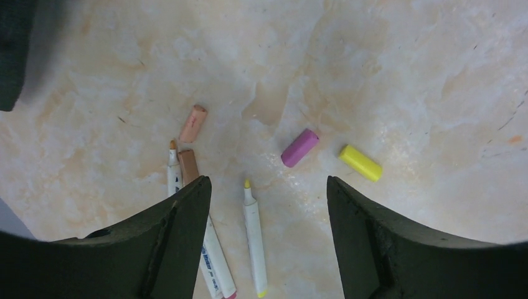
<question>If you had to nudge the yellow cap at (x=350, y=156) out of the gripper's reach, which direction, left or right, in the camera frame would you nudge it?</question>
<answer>right</answer>
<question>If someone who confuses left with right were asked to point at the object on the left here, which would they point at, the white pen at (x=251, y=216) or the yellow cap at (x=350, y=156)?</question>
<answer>the yellow cap</answer>
